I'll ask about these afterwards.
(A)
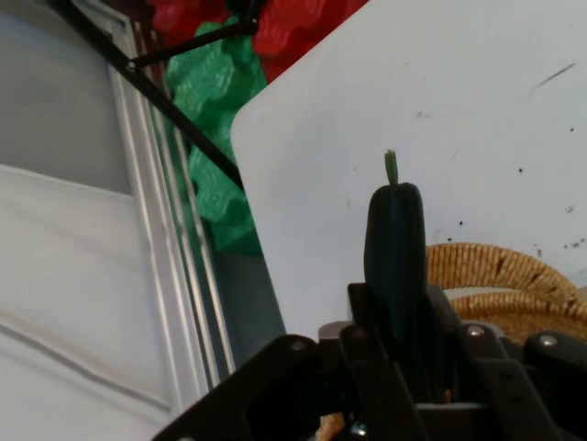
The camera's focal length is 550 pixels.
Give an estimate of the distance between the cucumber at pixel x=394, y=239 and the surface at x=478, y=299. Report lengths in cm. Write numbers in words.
Eighteen centimetres

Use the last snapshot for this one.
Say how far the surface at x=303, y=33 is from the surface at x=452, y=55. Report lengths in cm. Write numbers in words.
Twenty-five centimetres

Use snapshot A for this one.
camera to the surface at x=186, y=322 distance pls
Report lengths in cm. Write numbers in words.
Sixty-three centimetres

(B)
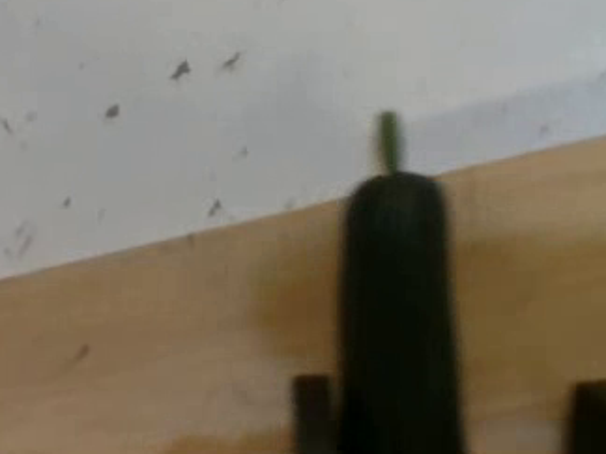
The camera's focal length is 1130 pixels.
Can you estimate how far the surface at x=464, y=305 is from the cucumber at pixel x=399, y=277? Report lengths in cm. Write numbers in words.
Two centimetres

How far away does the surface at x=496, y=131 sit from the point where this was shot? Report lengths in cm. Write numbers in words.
Twenty-three centimetres

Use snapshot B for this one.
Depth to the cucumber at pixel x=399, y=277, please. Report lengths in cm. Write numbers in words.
Twenty centimetres

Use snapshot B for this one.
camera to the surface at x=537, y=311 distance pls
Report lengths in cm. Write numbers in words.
Twenty-one centimetres

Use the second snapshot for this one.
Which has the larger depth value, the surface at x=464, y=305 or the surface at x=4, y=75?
The surface at x=4, y=75

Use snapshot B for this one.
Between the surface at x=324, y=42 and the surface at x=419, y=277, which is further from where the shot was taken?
The surface at x=324, y=42

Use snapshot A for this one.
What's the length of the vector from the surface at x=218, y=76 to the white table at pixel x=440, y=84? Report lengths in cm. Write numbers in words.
Thirty-five centimetres

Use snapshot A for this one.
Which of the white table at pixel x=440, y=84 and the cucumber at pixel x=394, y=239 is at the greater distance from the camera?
The white table

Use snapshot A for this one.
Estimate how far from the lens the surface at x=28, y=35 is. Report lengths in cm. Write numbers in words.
Seventy-six centimetres

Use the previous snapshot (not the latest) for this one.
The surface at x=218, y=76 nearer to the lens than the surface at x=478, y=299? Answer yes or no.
No

